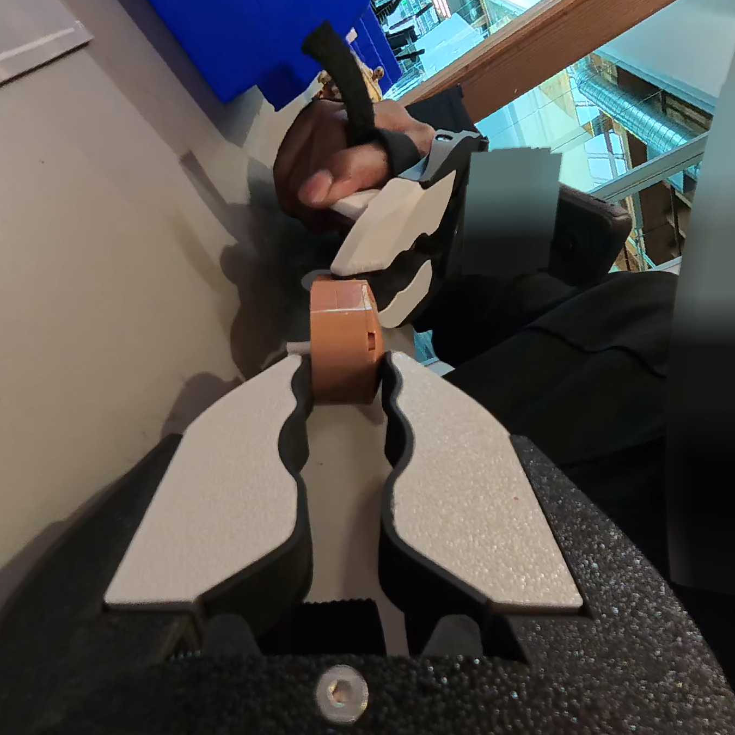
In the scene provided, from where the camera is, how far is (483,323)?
443mm

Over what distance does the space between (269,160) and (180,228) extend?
14.9cm

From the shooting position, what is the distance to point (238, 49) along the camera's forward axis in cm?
25.1

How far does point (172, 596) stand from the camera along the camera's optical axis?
0.059 metres

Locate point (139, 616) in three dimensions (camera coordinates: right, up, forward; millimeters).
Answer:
(-32, -34, 57)

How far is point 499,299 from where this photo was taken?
17.08 inches

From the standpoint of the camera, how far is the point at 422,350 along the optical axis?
828mm

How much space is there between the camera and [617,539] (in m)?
0.072

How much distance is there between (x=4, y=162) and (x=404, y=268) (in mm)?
165

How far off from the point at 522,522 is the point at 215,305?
0.158 metres

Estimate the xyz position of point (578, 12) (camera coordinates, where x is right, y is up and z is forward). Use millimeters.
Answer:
(633, 1069, 1435)

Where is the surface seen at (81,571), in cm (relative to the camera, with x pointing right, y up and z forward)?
(-4.3, -3.1, 6.2)

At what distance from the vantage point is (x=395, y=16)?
4959 mm

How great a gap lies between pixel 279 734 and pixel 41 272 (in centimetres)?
13.4

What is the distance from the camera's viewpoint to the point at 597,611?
0.061 metres

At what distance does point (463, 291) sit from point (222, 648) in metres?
0.425

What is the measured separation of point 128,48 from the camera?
207 mm
